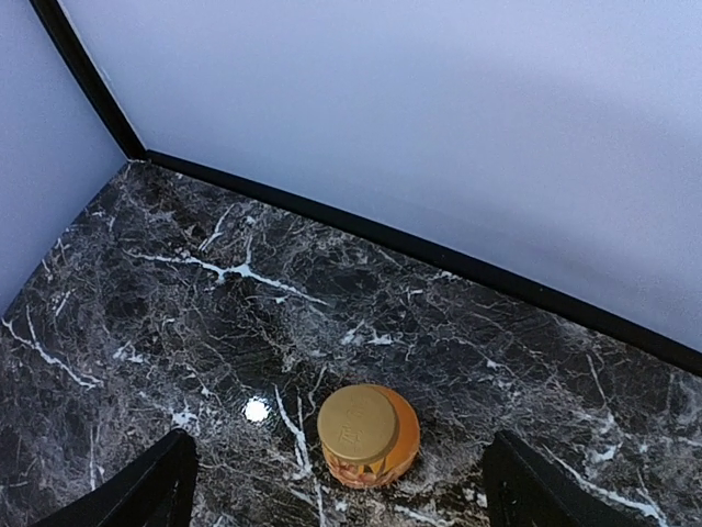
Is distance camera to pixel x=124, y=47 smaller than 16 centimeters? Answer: No
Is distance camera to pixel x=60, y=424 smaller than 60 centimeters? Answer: Yes
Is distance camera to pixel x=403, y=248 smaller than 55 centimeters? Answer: Yes
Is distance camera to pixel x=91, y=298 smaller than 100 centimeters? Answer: Yes
